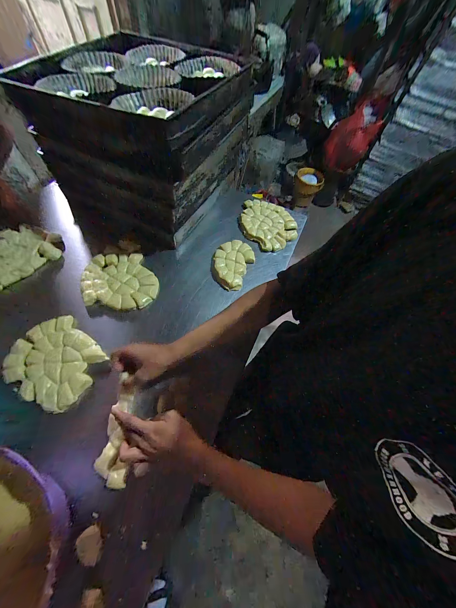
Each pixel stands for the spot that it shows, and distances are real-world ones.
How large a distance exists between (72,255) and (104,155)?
0.954 ft

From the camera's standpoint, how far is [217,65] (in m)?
0.68

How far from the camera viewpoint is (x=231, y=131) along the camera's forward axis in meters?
0.62

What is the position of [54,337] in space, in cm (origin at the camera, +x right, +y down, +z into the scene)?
(-41.0, 7.9, 50.7)

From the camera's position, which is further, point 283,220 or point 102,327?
point 283,220

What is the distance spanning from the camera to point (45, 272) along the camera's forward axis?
0.60 meters

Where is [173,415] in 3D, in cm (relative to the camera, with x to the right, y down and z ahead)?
(-9.8, 20.3, 39.1)

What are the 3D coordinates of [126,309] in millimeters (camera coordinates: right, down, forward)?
(-262, 13, 557)

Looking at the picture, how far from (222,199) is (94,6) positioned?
1590 mm

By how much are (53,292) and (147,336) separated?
11.96 inches

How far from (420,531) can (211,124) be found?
73.1cm

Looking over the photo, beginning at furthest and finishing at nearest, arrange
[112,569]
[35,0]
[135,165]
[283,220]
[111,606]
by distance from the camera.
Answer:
[35,0] → [283,220] → [135,165] → [112,569] → [111,606]

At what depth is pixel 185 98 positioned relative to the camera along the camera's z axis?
52.2cm

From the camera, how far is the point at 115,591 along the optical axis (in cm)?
34.1

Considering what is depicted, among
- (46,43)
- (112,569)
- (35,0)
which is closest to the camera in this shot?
(112,569)

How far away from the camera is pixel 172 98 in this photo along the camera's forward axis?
540 millimetres

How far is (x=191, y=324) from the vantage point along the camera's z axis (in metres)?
0.59

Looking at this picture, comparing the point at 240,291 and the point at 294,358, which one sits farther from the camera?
the point at 240,291

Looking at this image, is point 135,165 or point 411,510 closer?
point 411,510

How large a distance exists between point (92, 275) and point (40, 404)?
0.32m

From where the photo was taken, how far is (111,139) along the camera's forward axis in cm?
47.7

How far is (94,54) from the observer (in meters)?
0.64

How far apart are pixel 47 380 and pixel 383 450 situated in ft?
1.93
